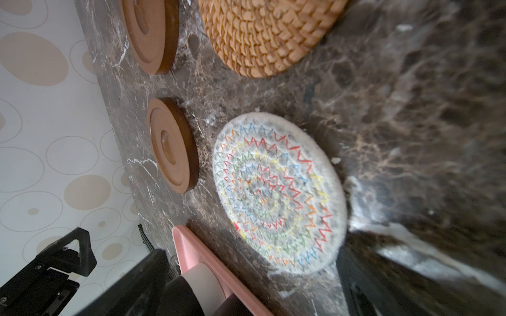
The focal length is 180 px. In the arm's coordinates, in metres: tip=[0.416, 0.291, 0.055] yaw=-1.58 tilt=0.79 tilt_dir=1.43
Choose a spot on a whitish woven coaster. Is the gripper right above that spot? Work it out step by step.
Whitish woven coaster: at (278, 184)
Going straight down, the gripper lands at: (284, 226)
Offset right in the image ≈ -0.006 m
Offset up in the image ≈ 0.027 m
Image right, in the arm's axes = (cos(yaw), sin(yaw)) = (cos(-1.58), sin(-1.58)) = (-0.009, -1.000)
Image up, in the arm's axes = (-sin(yaw), cos(yaw)) = (1.000, -0.009)
Move = offset right * image right + offset up * image up = -0.006 * (-0.009, -1.000) + 0.027 * (1.000, -0.009) = (0.027, 0.006) m
New position = tip + move = (0.416, 0.291) + (0.027, 0.006) = (0.443, 0.297) m
Length of the move = sqrt(0.027^2 + 0.006^2) = 0.028 m
Lined up (within 0.02 m)? 0.028 >= 0.02, so no
